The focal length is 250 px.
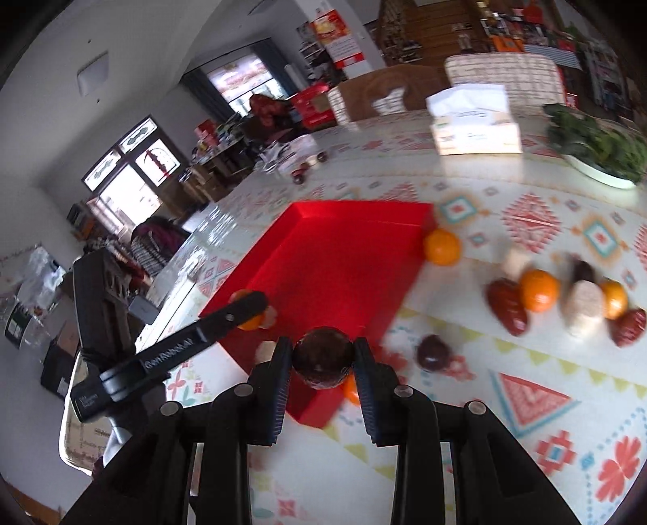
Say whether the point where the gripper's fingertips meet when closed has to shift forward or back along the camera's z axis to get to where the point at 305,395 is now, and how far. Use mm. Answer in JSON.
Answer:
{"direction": "forward", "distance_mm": 75}

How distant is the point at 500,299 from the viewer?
0.145 metres

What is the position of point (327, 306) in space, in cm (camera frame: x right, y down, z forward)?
(0.8, 2.9, 25.9)

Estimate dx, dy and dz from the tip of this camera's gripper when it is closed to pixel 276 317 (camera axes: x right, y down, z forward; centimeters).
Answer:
(-5.2, 0.9, 15.7)

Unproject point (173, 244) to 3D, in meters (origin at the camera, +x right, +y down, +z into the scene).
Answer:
(-0.799, -0.185, 1.183)

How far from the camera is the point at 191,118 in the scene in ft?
13.179

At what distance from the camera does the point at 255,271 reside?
14.50 inches

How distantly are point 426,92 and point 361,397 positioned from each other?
930mm

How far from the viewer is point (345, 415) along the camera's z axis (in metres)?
0.179

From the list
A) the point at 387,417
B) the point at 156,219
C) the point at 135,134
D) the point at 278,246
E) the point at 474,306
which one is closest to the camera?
the point at 387,417

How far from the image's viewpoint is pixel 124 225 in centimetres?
361.0

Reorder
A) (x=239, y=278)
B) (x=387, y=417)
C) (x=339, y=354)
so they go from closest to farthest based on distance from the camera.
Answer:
(x=387, y=417)
(x=339, y=354)
(x=239, y=278)

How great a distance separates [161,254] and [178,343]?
1.221 meters

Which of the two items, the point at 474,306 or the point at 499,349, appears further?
the point at 474,306

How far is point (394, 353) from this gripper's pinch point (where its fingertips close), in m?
0.092

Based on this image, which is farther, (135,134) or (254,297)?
(135,134)

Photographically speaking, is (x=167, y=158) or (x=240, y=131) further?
(x=167, y=158)

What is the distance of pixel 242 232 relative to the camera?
51.8 centimetres

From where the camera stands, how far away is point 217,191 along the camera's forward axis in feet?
13.164

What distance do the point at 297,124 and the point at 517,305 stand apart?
3.880m

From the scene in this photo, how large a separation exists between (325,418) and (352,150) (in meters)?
0.539

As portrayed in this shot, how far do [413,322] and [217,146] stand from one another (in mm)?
4421

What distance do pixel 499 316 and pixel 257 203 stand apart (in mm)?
562

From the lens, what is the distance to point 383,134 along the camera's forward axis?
50.2cm

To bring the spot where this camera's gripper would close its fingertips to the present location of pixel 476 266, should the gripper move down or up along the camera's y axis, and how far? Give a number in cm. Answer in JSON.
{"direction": "up", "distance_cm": 4.8}

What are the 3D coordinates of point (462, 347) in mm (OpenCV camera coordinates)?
(111, 54, 165)

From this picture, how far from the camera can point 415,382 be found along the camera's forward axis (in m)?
0.169
